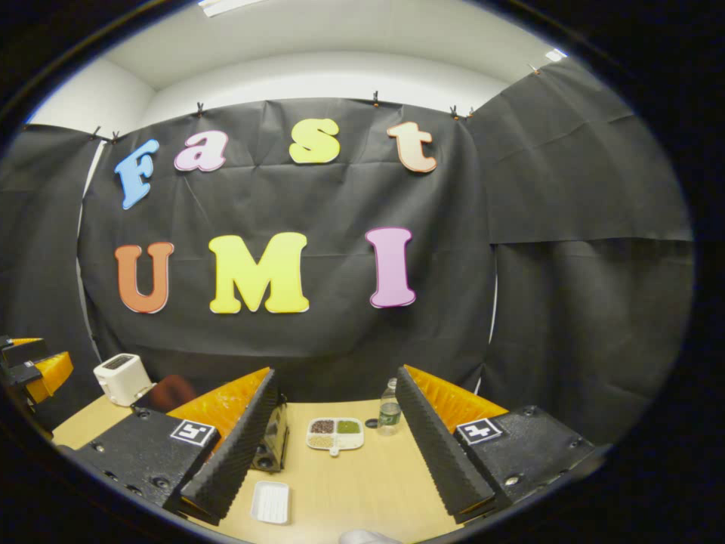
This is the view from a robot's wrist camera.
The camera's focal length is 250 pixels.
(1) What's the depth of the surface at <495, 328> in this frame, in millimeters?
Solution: 810
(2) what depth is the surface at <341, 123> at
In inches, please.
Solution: 30.7
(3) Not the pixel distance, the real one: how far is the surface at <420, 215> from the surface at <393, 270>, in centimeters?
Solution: 23.2
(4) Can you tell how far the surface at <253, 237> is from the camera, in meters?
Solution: 0.711
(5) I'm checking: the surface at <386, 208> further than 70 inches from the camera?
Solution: no
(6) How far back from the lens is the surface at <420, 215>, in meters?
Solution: 0.792
